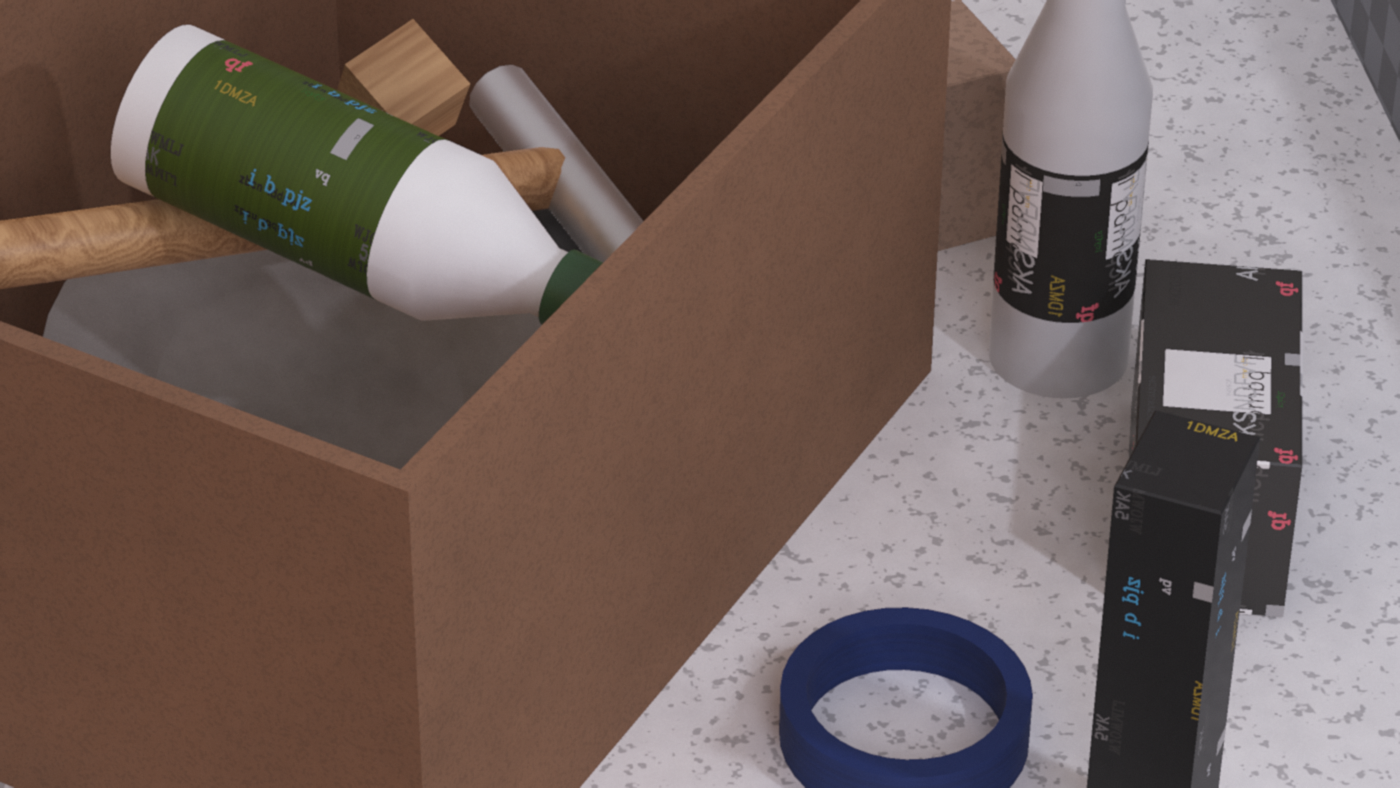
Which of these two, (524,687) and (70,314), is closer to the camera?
(524,687)

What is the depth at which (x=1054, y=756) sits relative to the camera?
1.55 metres

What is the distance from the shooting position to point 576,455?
1433 mm

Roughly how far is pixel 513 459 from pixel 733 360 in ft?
0.56

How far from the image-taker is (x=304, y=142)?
147.9 centimetres

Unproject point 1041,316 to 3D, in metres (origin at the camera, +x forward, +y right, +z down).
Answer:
(1.696, 0.142, -0.032)

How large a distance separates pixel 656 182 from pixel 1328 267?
0.30 m

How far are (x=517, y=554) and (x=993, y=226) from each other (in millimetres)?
456

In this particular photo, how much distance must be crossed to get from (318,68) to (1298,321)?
1.473 feet

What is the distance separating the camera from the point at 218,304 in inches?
63.04

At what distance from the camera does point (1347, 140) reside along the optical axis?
1.87 meters

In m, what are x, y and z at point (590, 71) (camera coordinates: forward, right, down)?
(1.727, -0.046, -0.137)

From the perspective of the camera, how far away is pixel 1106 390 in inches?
67.91

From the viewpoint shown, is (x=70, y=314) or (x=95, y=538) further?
(x=70, y=314)

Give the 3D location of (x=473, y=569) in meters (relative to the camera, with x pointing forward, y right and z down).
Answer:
(1.387, -0.077, 0.060)

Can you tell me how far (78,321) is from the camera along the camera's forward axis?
5.152 feet

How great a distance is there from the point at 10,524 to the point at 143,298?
17.2 cm

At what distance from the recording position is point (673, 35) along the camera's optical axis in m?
1.69

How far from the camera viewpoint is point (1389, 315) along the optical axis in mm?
1768

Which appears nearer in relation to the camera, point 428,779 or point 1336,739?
point 428,779

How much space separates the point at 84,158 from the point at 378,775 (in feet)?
1.14
